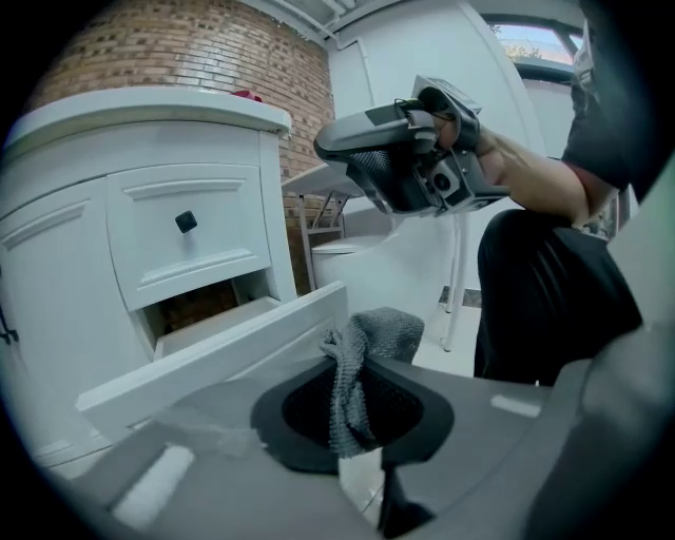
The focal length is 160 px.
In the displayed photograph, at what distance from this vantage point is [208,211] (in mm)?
229

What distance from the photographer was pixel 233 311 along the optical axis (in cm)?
30.6

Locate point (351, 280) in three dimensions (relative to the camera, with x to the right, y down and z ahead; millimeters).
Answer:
(41, 27, 636)

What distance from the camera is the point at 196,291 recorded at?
0.526 metres

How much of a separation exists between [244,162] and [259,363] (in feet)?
1.183

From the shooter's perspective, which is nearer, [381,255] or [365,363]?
[365,363]

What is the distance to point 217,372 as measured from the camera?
9.4 cm

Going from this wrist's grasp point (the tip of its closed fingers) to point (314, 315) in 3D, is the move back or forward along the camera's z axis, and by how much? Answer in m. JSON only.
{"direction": "forward", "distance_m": 0.061}

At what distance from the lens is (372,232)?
1135 mm

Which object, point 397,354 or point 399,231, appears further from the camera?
point 399,231

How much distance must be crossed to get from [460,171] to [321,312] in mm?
199

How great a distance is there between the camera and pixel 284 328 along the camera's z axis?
0.462 feet

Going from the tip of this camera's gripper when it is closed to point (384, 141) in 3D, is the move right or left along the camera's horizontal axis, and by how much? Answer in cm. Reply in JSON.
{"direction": "right", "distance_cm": 2.8}

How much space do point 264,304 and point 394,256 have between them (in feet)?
1.459

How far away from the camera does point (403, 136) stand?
0.347ft

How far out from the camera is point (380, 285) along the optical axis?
0.595 metres

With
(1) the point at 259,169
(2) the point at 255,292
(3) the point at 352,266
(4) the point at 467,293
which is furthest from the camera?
(4) the point at 467,293

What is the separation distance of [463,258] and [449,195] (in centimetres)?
44.5

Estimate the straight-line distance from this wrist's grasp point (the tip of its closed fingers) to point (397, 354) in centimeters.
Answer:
3.9

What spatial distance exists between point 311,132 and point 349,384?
1.380 metres

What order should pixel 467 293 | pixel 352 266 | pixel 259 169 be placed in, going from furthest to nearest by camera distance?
pixel 467 293, pixel 352 266, pixel 259 169

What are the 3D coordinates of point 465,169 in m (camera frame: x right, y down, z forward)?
(0.107, -0.090, 0.103)

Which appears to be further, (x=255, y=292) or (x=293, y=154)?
(x=293, y=154)

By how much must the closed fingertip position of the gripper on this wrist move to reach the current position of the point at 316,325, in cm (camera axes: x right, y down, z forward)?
(-3.6, 0.6, 6.5)

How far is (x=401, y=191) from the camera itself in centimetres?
14.9

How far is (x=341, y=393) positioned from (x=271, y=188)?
388 millimetres

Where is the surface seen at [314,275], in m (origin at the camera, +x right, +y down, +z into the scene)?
(-0.135, 0.013, 0.794)
